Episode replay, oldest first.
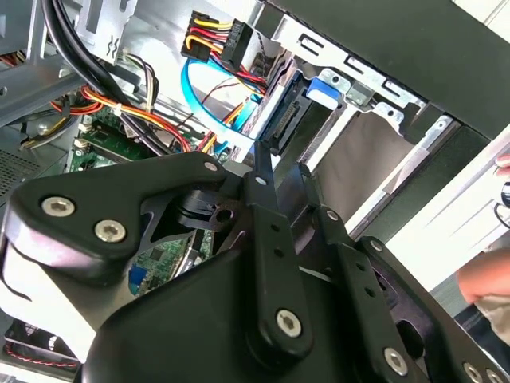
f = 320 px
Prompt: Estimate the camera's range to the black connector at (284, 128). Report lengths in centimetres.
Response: 18 cm.

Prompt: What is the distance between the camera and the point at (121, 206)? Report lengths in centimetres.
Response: 8 cm.

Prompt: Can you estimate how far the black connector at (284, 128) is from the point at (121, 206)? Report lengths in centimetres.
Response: 12 cm.

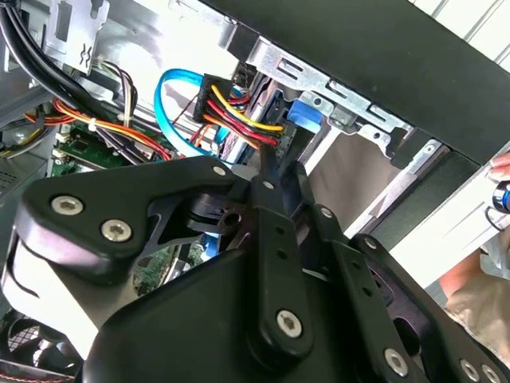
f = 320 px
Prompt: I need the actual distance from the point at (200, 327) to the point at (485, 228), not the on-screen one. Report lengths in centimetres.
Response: 44 cm.

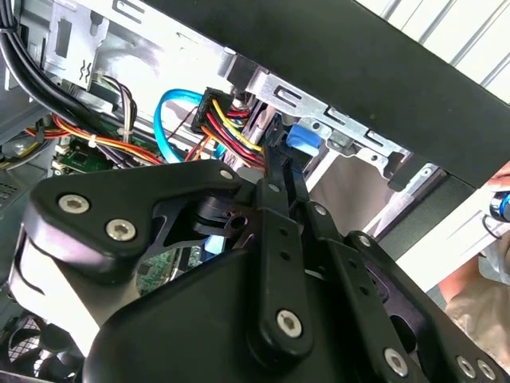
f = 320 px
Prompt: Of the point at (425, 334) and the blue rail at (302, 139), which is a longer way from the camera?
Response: The blue rail at (302, 139).

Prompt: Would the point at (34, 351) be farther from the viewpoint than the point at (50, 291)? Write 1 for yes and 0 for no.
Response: 1

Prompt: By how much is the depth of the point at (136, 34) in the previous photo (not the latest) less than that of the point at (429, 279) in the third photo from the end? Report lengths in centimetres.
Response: 17 cm.

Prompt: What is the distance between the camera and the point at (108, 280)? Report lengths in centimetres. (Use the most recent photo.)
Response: 7 cm.

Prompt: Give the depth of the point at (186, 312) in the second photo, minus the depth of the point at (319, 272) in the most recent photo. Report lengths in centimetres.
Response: -4 cm.

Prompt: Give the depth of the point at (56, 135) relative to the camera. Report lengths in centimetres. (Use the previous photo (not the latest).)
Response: 30 cm.

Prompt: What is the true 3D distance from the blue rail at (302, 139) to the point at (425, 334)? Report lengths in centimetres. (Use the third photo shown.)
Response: 9 cm.

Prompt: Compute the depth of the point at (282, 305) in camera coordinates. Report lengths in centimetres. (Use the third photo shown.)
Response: 7 cm.

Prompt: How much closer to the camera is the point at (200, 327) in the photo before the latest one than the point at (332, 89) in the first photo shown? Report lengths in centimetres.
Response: 10 cm.

